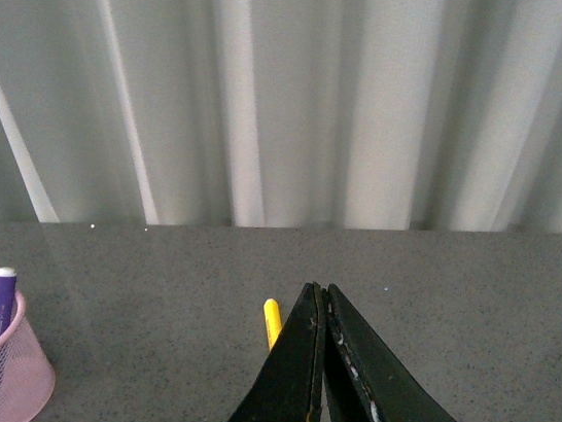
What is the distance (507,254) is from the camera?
21.30 inches

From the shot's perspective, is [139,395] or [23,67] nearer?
[139,395]

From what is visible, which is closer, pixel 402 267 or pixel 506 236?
pixel 402 267

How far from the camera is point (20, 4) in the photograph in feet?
1.47

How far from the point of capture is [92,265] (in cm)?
52.8

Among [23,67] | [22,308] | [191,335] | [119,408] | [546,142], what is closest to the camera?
[22,308]

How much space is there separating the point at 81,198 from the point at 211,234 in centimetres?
20.3

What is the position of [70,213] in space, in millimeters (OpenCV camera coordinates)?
(-313, 4, 605)

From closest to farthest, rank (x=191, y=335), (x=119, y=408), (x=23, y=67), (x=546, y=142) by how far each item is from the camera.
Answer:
(x=119, y=408) < (x=191, y=335) < (x=23, y=67) < (x=546, y=142)

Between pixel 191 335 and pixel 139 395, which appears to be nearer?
pixel 139 395

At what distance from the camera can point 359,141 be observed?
531 mm

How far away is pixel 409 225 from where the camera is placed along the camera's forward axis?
60.2cm

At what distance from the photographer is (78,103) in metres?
0.53

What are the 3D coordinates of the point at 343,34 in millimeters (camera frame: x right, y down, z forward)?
(73, -208, 479)

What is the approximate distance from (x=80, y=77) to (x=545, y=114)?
586 mm

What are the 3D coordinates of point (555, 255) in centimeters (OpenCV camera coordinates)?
(36.1, 5.9, 53.9)

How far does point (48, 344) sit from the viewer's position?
1.378 ft

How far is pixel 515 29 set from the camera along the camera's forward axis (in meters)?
0.44

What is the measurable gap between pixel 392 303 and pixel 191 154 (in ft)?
1.06

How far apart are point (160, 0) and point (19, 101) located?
0.21 metres

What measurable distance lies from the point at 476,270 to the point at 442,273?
0.146ft

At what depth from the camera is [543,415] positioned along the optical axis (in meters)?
0.35

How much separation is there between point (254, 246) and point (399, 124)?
0.24m
